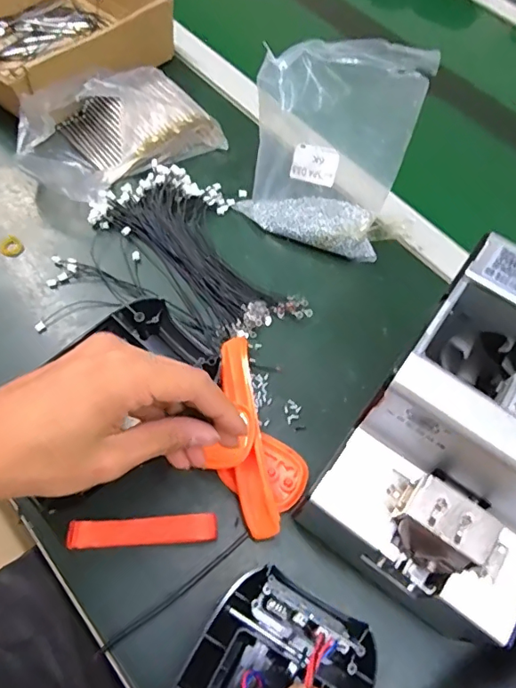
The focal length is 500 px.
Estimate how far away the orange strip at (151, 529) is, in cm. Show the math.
Edge pixels: (66, 536), (217, 527)
Actual size ≈ 10.2 cm
Size in pixels = √((217 - 66)² + (536 - 527)²) = 151 px
Depth = focal length × actual size / size in pixels = 500 × 10.2 / 151 = 33.8 cm
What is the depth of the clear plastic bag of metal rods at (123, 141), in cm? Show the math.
Edge pixels: (19, 165), (193, 99)
Actual size ≈ 18.2 cm
Size in pixels = √((193 - 19)² + (165 - 99)²) = 186 px
Depth = focal length × actual size / size in pixels = 500 × 18.2 / 186 = 48.9 cm
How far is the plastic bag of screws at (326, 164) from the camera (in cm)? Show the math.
Edge pixels: (367, 40), (301, 243)
Actual size ≈ 18.8 cm
Size in pixels = √((367 - 301)² + (243 - 40)²) = 213 px
Depth = focal length × actual size / size in pixels = 500 × 18.8 / 213 = 44.1 cm
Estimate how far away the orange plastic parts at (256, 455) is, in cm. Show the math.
Edge pixels: (221, 345), (297, 503)
Actual size ≈ 12.8 cm
Size in pixels = √((297 - 221)² + (503 - 345)²) = 175 px
Depth = focal length × actual size / size in pixels = 500 × 12.8 / 175 = 36.6 cm
